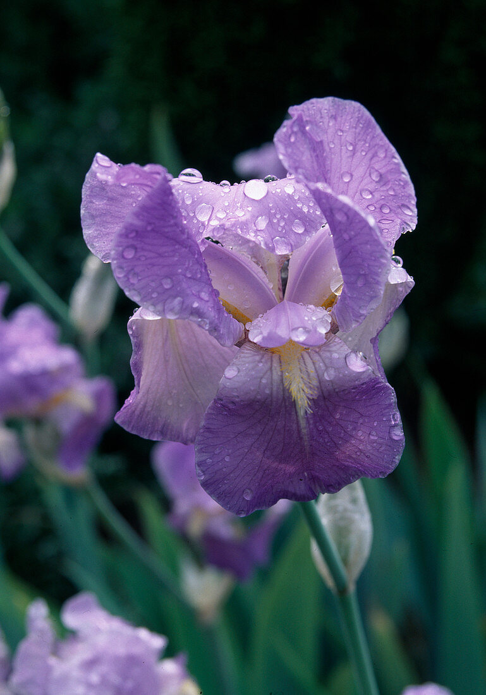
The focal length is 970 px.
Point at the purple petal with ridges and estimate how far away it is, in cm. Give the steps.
Position in the image: (291, 440)
Edges: (196, 457), (395, 404)
Size in the image = sqrt((395 - 196)^2 + (457 - 404)^2) = 206 px
Actual size: about 4.8 cm
Distance from the camera = focal length * actual size / size in the image = 970 * 4.8 / 206 = 22.6 cm
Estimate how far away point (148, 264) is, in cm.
22.2
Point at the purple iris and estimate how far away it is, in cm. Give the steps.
Position in the image: (265, 306)
Edges: (262, 507), (290, 111)
Size in the image = sqrt((290 - 262)^2 + (507 - 111)^2) = 397 px
Actual size: about 9.5 cm
Distance from the camera = focal length * actual size / size in the image = 970 * 9.5 / 397 = 23.2 cm
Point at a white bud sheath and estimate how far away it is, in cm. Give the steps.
Position in the image: (346, 530)
Edges: (334, 590), (348, 486)
Size in the image = sqrt((348 - 334)^2 + (590 - 486)^2) = 105 px
Actual size: about 3.1 cm
Distance from the camera = focal length * actual size / size in the image = 970 * 3.1 / 105 = 28.6 cm
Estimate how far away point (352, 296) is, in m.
0.226
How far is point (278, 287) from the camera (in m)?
0.250
